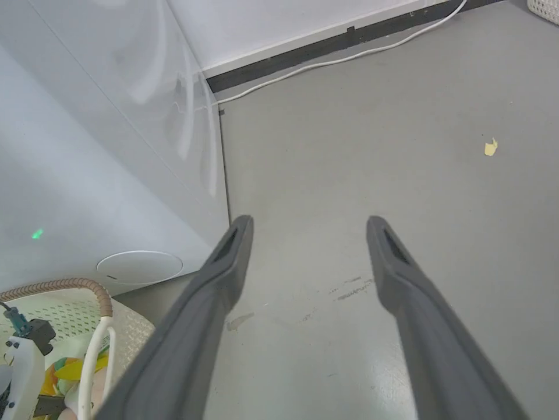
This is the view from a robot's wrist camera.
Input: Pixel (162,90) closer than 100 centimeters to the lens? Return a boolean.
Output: true
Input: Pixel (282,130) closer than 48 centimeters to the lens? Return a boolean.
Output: false
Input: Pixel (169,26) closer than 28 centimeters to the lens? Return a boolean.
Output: false
